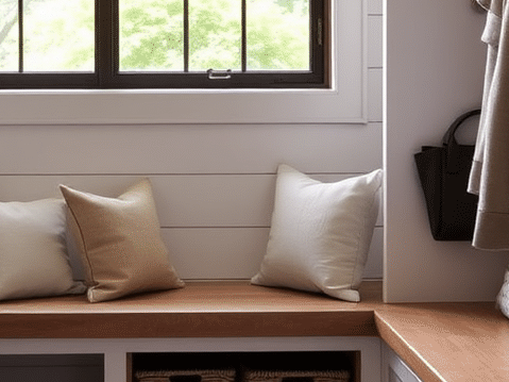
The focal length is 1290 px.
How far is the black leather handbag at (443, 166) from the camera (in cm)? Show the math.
Endpoints: (470, 110), (465, 240)
Actual size ≈ 35.3 cm
Apparent size = √((470 − 465)² + (240 − 110)²) = 130 px
Distance = focal length × actual size ÷ apparent size = 1290 × 35.3 ÷ 130 = 350.3 cm
